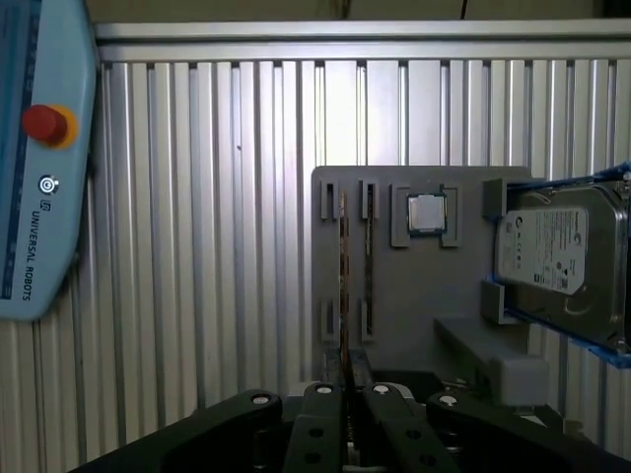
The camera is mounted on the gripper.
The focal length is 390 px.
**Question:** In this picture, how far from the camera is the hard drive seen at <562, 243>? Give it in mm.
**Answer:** about 267 millimetres

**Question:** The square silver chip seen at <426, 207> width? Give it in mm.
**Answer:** about 33 millimetres

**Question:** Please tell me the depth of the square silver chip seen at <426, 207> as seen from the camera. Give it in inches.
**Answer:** about 13.8 inches

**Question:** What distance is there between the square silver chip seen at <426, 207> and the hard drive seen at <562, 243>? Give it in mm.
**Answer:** about 114 millimetres

